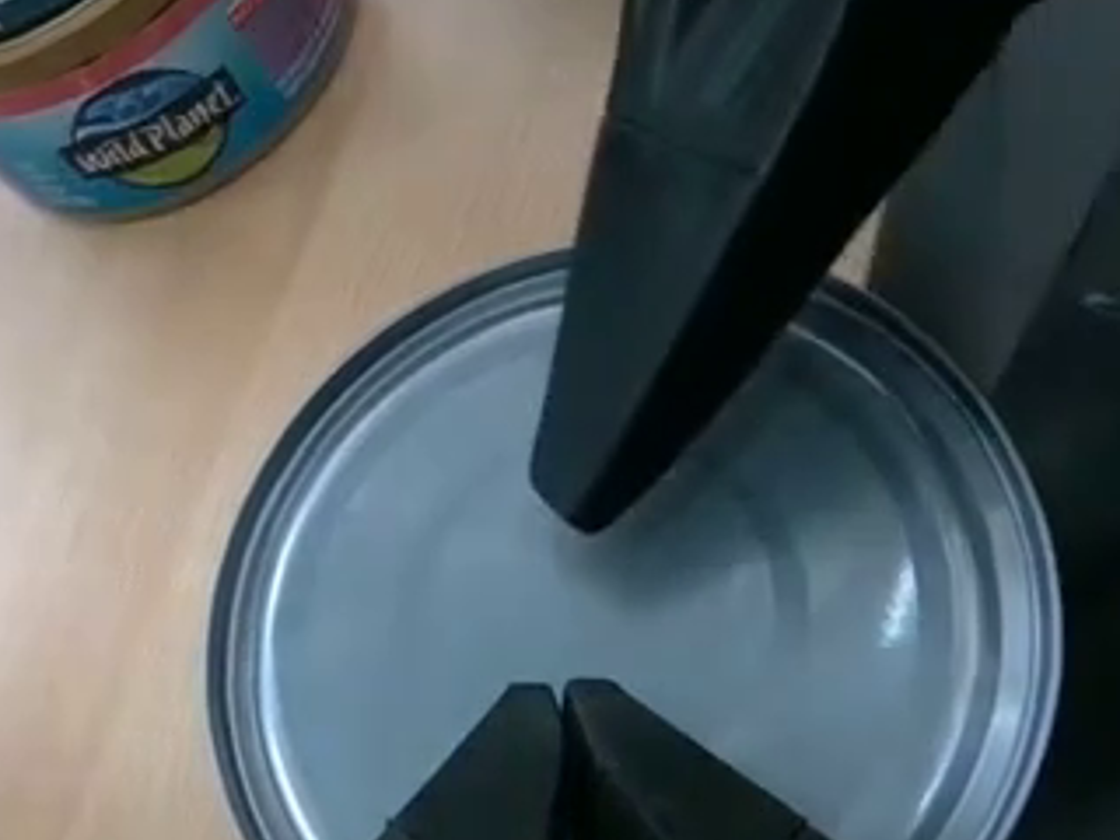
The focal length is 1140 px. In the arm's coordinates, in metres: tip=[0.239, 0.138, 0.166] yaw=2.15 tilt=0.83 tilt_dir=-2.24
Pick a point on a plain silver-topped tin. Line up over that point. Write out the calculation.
Plain silver-topped tin: at (813, 596)
Where the gripper would land: (634, 795)
Error right in the picture ≈ 0.025 m
Error up in the picture ≈ 0.014 m
Picture right, in the arm's axes = (cos(yaw), sin(yaw)) = (cos(2.15), sin(2.15)) = (-0.547, 0.837)
Picture up, in the arm's axes = (-sin(yaw), cos(yaw)) = (-0.837, -0.547)
Move = error right × picture right + error up × picture up = 0.025 × (-0.547, 0.837) + 0.014 × (-0.837, -0.547) = (-0.025, 0.013) m
Goal = tip + move = (0.239, 0.138) + (-0.025, 0.013) = (0.214, 0.151) m
Length of the move = √((-0.025)² + 0.013²) = 0.028 m
Lined up to begin with (within 0.02 m)? 0.028 ≥ 0.02, so no
